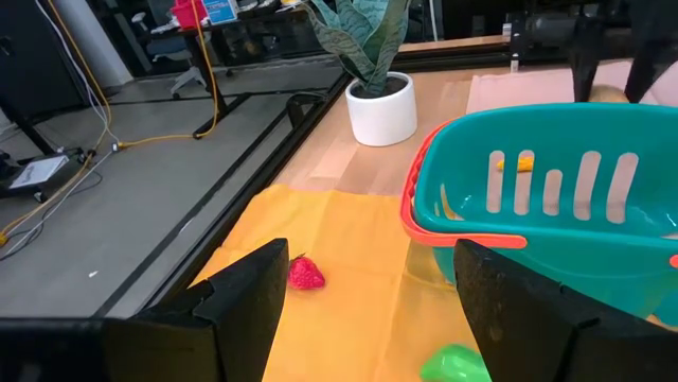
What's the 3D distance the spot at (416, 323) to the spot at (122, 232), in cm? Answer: 210.1 centimeters
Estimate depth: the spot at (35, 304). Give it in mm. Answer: 1623 millimeters
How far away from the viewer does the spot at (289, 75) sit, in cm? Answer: 334.1 centimeters
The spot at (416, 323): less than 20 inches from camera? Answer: Yes
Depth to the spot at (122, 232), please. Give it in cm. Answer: 191.8 centimeters
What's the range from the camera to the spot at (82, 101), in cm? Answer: 379.3 centimeters
